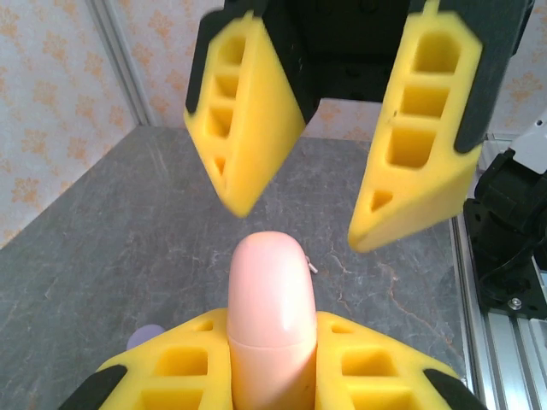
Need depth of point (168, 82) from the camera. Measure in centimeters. I'd estimate 79.9 centimeters.
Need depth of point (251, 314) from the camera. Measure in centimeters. I'd estimate 6.8 centimeters.
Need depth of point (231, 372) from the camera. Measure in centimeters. I'd estimate 6.8 centimeters.
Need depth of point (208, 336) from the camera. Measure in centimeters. I'd estimate 7.4 centimeters.
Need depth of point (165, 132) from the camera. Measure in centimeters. I'd estimate 80.4 centimeters.
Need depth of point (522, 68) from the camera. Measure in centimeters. I'd estimate 57.3 centimeters.
